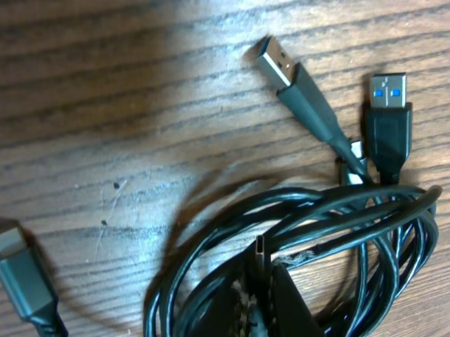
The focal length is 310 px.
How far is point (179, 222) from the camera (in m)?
0.12
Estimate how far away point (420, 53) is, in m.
0.12
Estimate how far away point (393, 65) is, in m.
0.12
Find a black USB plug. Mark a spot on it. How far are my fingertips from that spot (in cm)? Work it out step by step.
Where the fingertips would meet: at (262, 276), depth ≈ 9.5 cm
Black USB plug: at (388, 113), depth ≈ 11.7 cm
Ahead = object depth - fingertip depth = 11.7 - 9.5 = 2.2 cm
Right of the fingertips ≈ 4.9 cm
Down from the fingertips ≈ -5.5 cm
Total distance = sqrt(ahead^2 + right^2 + down^2) = sqrt(2.2^2 + 4.9^2 + (-5.5)^2) = 7.7 cm
